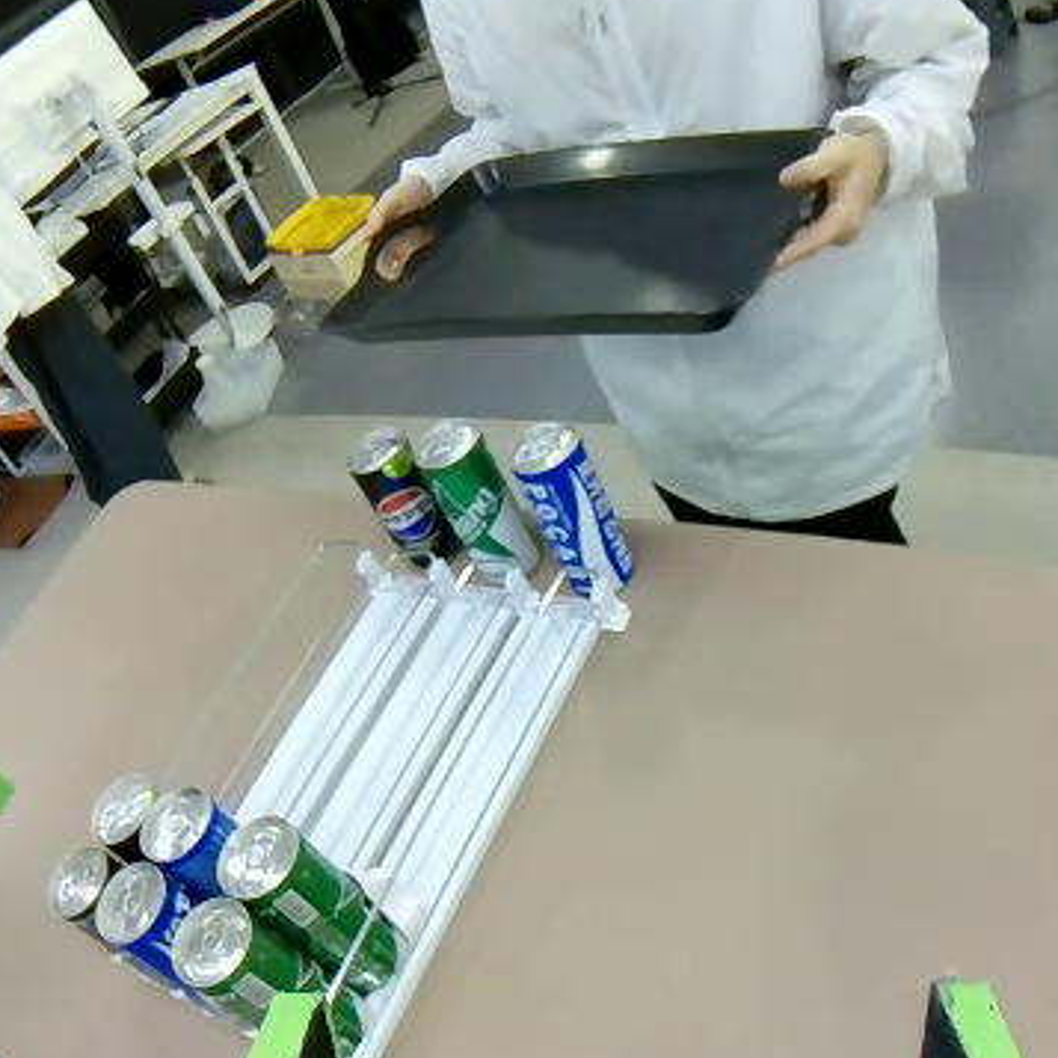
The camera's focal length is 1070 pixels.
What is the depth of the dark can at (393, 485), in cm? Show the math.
True span: about 11.0 cm
Opposite edges: (368, 434), (429, 559)
Apparent span = sqrt((429 - 368)^2 + (559 - 434)^2) = 139 px
Depth = focal length * true span / apparent span = 1070 * 11.0 / 139 = 84.7 cm
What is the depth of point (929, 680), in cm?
66.7
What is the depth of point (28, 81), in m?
2.23
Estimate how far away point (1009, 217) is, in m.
2.60
